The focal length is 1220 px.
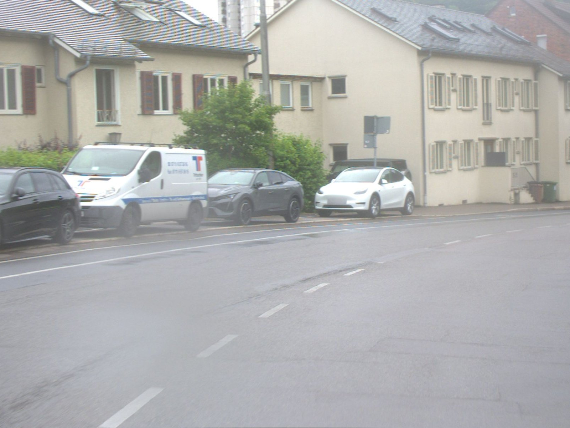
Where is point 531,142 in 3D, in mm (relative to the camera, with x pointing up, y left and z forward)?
(3453, -12013, 59633)

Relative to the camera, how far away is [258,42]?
53.9 meters

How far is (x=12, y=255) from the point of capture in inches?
819

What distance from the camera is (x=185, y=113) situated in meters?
43.2

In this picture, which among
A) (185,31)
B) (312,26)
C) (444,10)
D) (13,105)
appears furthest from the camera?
(444,10)

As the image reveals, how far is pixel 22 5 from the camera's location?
124ft

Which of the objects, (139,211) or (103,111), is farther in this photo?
(103,111)

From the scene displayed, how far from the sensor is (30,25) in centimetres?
3659

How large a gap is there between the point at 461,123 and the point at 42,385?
4505 centimetres

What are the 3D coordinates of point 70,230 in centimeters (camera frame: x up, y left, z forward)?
(-32, 403, 2283)

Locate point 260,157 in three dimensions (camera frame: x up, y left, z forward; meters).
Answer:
(1.80, 0.78, 39.02)

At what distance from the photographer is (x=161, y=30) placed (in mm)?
42587

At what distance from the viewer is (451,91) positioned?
52039mm

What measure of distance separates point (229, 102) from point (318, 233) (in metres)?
8.21

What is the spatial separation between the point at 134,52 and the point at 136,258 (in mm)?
18405

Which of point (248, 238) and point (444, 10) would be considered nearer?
point (248, 238)

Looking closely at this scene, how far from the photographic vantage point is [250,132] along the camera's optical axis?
36.7m

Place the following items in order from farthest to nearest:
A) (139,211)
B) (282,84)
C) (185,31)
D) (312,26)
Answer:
(312,26) → (282,84) → (185,31) → (139,211)

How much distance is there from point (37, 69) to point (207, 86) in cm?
882

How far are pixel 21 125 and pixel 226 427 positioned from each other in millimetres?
30025

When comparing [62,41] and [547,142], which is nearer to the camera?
[62,41]

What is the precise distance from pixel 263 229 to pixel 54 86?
1018 cm

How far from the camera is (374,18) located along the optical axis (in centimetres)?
5086
